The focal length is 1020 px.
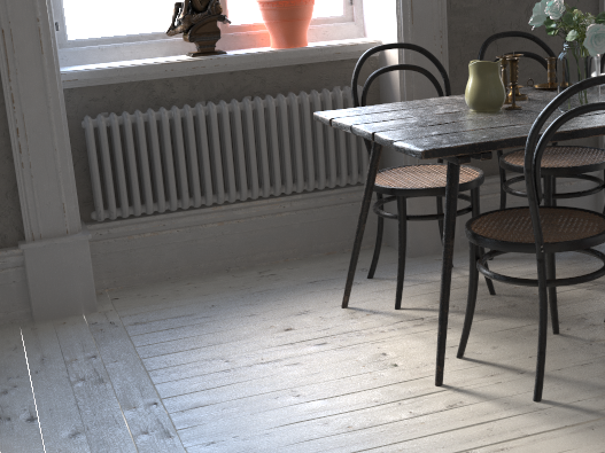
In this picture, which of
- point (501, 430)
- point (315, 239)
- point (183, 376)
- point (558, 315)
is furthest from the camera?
point (315, 239)

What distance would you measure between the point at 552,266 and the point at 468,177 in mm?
606

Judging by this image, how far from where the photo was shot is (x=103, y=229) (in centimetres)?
410

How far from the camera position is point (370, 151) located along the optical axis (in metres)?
3.91

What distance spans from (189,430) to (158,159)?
1.47 m

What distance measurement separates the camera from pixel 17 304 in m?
3.87

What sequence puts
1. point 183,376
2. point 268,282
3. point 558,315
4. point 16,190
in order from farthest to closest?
point 268,282
point 16,190
point 558,315
point 183,376

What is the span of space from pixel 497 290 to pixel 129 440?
161cm

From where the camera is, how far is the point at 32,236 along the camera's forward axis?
12.5 feet

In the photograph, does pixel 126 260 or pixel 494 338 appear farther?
pixel 126 260

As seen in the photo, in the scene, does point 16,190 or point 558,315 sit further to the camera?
point 16,190

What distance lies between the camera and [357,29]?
4457 millimetres

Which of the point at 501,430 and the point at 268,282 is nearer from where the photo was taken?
the point at 501,430

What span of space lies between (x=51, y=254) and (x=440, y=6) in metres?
1.83

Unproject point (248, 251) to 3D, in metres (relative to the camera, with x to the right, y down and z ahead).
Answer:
(-0.23, 0.11, 4.34)

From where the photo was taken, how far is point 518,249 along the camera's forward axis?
2.85 m

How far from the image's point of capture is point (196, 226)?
4.23 m

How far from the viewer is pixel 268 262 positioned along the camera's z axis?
437 cm

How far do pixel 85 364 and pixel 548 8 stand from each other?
189 centimetres

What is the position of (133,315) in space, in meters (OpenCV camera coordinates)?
(-0.64, 0.34, 3.85)

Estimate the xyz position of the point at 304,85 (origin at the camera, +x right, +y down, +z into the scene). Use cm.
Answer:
(1, -59, 428)

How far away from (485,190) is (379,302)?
88cm

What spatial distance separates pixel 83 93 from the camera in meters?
4.00
